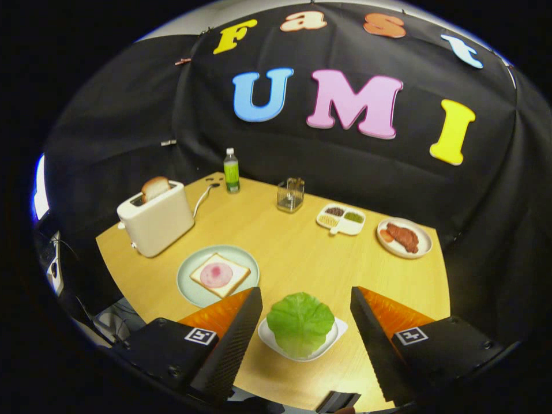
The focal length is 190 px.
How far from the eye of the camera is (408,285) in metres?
0.345

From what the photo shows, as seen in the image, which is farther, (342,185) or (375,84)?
(342,185)

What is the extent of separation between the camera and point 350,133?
631 mm

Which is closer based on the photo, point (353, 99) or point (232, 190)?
point (353, 99)

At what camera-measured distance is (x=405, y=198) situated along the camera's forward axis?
0.646 metres

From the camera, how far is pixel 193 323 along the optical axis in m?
0.083

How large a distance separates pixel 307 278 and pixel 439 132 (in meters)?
0.731

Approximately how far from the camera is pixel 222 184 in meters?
0.925

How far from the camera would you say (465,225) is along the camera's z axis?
540 mm

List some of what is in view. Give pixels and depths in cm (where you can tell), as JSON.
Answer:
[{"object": "pale plate", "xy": [191, 288], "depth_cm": 36.4}, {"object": "bench", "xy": [295, 252], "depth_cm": 49.2}, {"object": "small white tray", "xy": [341, 331], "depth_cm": 26.3}, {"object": "leafy greens", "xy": [300, 322]}]

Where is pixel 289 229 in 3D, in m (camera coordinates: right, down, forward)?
(0.042, 0.079, 0.586)

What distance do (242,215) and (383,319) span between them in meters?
0.614

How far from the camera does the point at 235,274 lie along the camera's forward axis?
0.395 meters

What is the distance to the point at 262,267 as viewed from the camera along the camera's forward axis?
17.71 inches

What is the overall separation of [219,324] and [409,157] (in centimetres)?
77.0

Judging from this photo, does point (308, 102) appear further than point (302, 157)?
No

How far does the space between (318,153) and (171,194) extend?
1.900ft

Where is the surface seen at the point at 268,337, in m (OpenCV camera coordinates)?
(-0.028, 0.266, 0.262)
